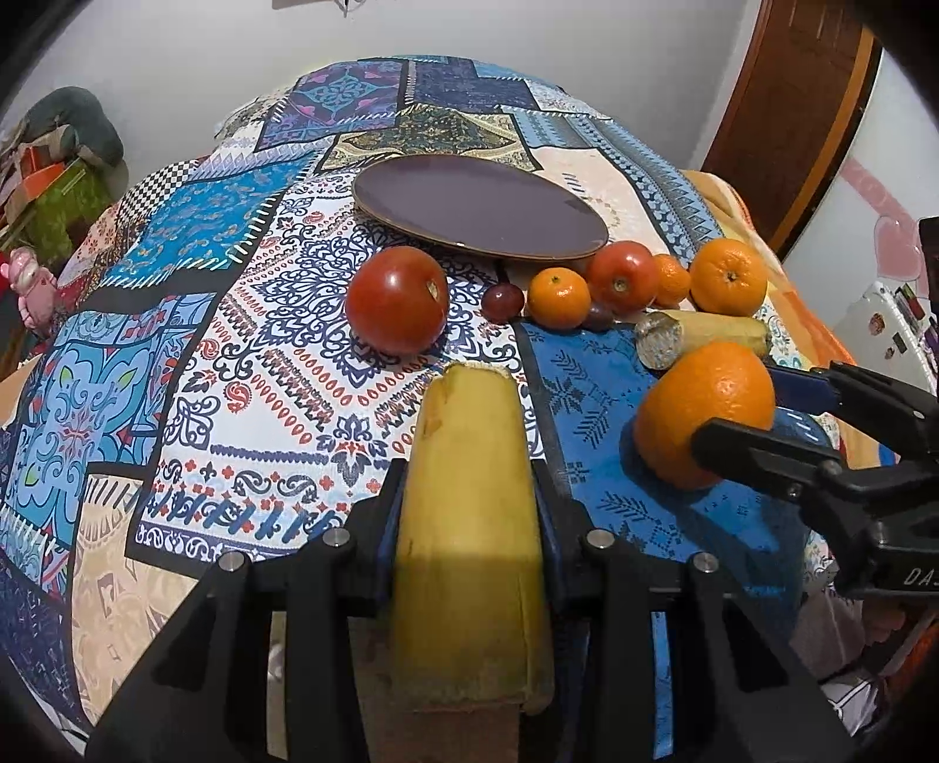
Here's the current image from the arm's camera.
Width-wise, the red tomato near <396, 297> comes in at 4.3 cm.
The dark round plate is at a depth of 25.6 cm.
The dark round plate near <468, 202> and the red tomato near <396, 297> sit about 16.1 cm from each other.
